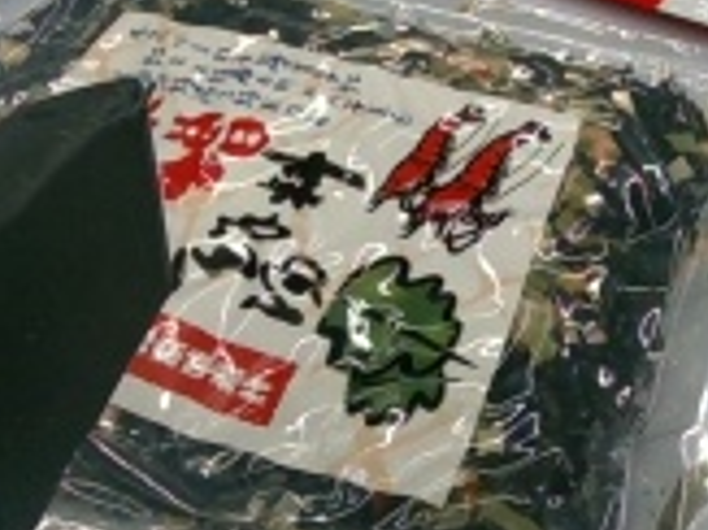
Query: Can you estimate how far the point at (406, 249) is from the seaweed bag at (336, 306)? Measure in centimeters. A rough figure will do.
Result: 2 centimetres
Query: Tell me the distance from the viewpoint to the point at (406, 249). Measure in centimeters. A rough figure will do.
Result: 19 centimetres
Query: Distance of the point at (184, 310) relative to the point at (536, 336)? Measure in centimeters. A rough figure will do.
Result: 7 centimetres
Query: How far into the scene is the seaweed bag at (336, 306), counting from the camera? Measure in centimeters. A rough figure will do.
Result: 19 centimetres
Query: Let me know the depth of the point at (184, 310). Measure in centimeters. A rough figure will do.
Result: 19 centimetres
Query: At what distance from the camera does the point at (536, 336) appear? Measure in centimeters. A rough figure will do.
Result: 18 centimetres
